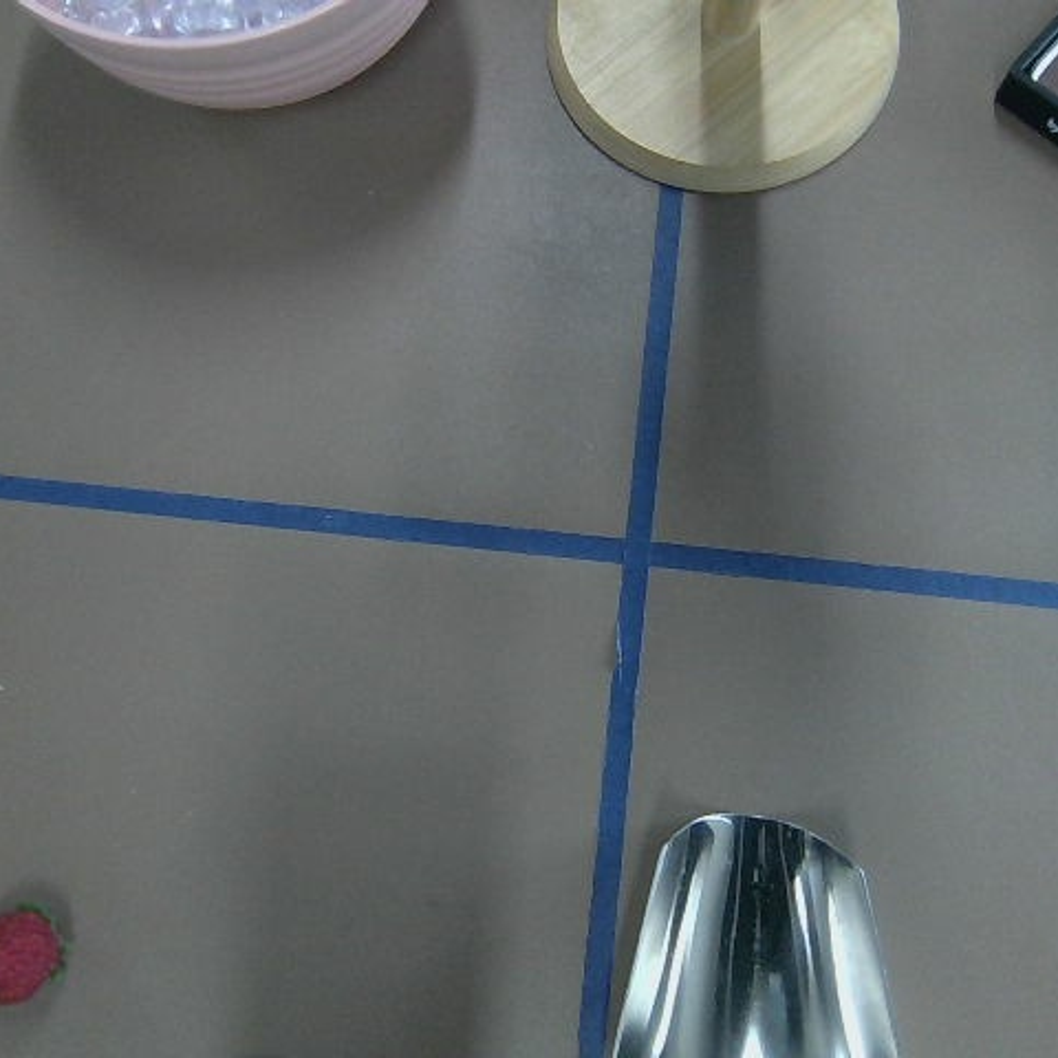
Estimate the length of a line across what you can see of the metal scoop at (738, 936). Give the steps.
True span ≈ 8.4 cm
Endpoints: (640, 936), (876, 936)
Span in pixels = 876 - 640 = 236 px
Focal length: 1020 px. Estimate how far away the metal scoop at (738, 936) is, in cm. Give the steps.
Depth = focal length · true span / span in pixels = 1020 · 8.4 / 236 = 36.3 cm
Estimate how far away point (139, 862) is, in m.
0.386
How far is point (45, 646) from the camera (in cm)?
40.5
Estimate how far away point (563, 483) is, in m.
0.413
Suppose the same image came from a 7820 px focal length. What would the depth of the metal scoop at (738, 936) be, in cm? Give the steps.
Depth = focal length · true span / span in pixels = 7820 · 8.4 / 236 = 278.3 cm
